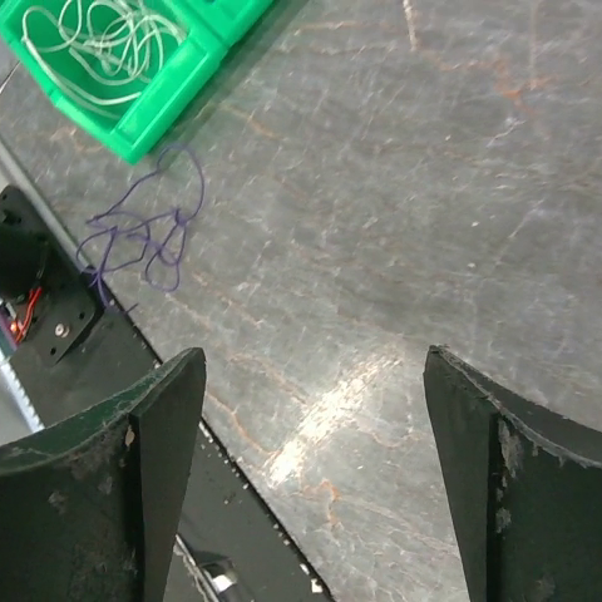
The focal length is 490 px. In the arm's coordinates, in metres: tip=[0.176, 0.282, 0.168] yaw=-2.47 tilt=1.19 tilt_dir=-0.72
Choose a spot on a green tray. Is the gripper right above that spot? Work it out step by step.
Green tray: pixel (215, 24)
Going straight down, the gripper lands at: (422, 397)
Offset right in the image: about -0.125 m
Offset up in the image: about 0.276 m
Image right, in the arm's axes = (cos(yaw), sin(yaw)) = (cos(-2.47), sin(-2.47)) = (-0.783, -0.622)
Image up, in the arm's axes = (-sin(yaw), cos(yaw)) = (0.622, -0.783)
Move = offset right * image right + offset up * image up = -0.125 * (-0.783, -0.622) + 0.276 * (0.622, -0.783) = (0.270, -0.138) m
Target = tip + move = (0.176, 0.282) + (0.270, -0.138) = (0.446, 0.144) m
Distance to move = sqrt(0.270^2 + (-0.138)^2) = 0.303 m
Lined up (within 0.02 m)? 0.303 >= 0.02, so no
